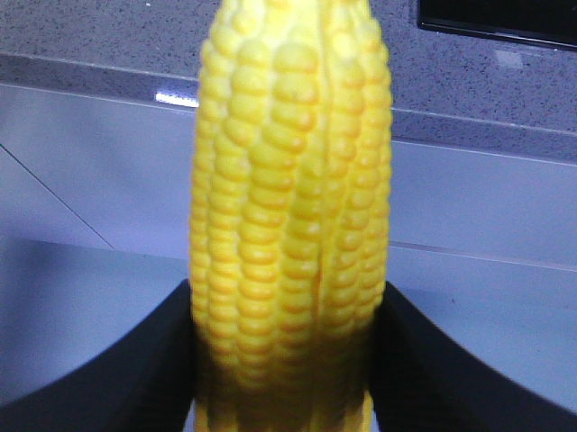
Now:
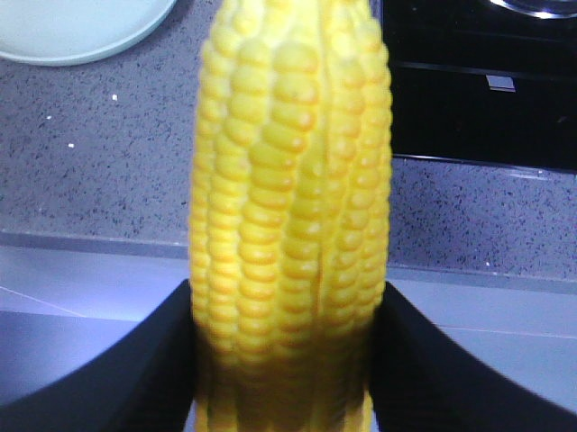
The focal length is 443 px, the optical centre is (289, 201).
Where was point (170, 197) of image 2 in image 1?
hidden
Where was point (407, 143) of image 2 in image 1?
[440, 17]
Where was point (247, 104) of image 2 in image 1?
moved
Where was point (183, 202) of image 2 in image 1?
hidden
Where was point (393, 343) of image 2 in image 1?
on the gripper
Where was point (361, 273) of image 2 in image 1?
moved
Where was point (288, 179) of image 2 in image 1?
moved
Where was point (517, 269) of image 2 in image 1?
[532, 122]
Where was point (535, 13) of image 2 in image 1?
out of view
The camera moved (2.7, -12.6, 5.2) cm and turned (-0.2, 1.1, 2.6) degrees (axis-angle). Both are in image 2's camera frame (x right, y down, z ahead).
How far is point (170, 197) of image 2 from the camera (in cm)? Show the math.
Match in image 1: hidden, so can't triangulate
Depth: about 32.1 cm
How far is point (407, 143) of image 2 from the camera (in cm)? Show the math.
Match in image 1: (440, 17)
Lens distortion: small
Corrected for the turn = (440, 17) rotated by (0.2, -1.1, -2.6) degrees = (422, 10)
Parallax in y = 10 - 143 = -133 px
Pixels from centre = 10 - 201 = -191 px
Depth = (focal length * move down - pixels from centre * move ahead) / parallax = (443 * (-12.6) - (-191) * 5.2) / (-133) = (-5581.8 - (-993.2)) / (-133) = -4588.6 / (-133) = 34.5 cm
